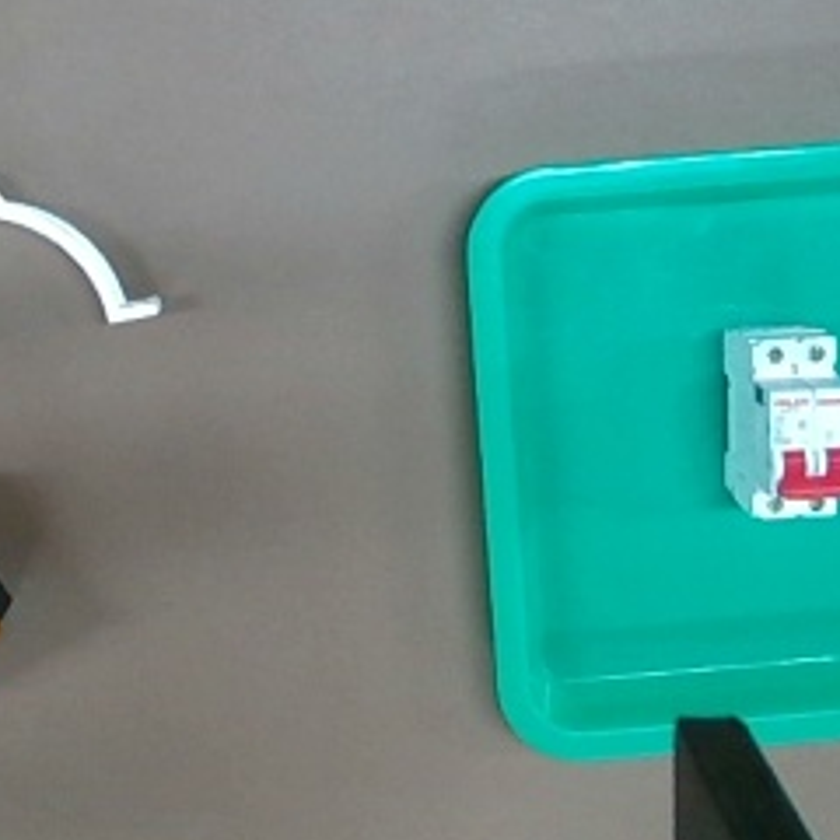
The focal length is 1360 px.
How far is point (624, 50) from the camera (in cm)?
58.5
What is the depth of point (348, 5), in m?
0.580
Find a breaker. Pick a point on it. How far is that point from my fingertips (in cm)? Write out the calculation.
Where the fingertips would meet: pixel (276, 747), depth ≈ 16.4 cm
Breaker: pixel (796, 439), depth ≈ 53.9 cm
Forward = object depth - fingertip depth = 53.9 - 16.4 = 37.5 cm
Right of the fingertips ≈ 18.2 cm
Down from the fingertips ≈ 1.4 cm
Total distance = √(forward² + right² + down²) = √(37.5² + 18.2² + 1.4²) = 41.7 cm
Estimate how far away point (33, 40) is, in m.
0.579
